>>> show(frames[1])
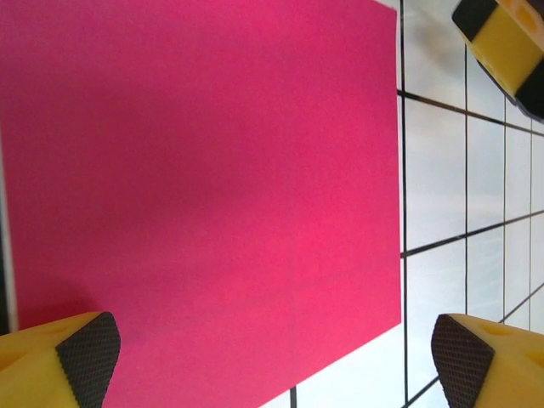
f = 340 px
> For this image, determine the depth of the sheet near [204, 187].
Approximately 120mm.
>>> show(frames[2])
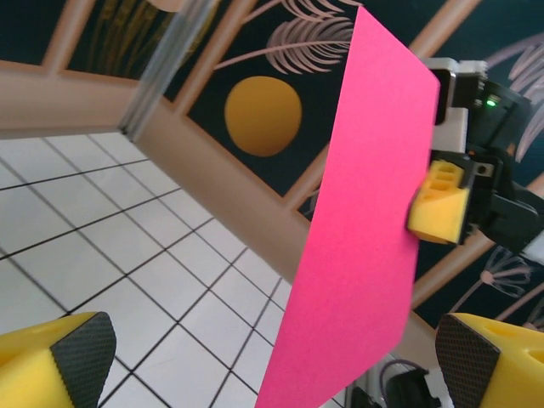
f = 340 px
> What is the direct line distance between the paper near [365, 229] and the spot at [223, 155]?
Approximately 672mm.
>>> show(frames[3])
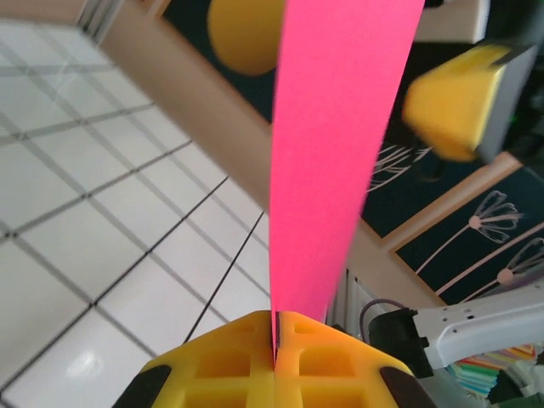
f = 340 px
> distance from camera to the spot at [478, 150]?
Approximately 159mm.
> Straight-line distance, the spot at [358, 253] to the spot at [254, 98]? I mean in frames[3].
Approximately 417mm.
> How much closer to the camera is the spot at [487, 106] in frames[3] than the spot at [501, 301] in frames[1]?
191mm.
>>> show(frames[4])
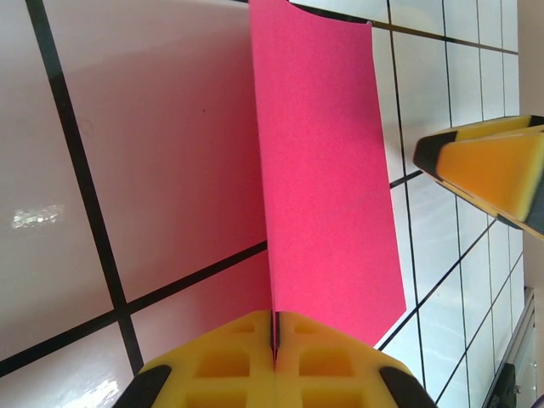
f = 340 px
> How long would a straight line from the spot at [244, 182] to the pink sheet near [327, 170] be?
Approximately 54mm.
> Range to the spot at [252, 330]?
Approximately 80mm.
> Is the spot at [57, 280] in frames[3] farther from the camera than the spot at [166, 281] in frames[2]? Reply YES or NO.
NO.
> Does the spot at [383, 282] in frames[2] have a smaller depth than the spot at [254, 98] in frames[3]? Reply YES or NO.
YES.
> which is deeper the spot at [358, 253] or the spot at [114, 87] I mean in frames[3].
The spot at [358, 253].
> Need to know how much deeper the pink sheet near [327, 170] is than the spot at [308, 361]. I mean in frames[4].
Approximately 103mm.
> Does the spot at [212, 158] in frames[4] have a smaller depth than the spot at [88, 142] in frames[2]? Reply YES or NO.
YES.
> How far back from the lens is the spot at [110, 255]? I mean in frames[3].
Approximately 376mm.
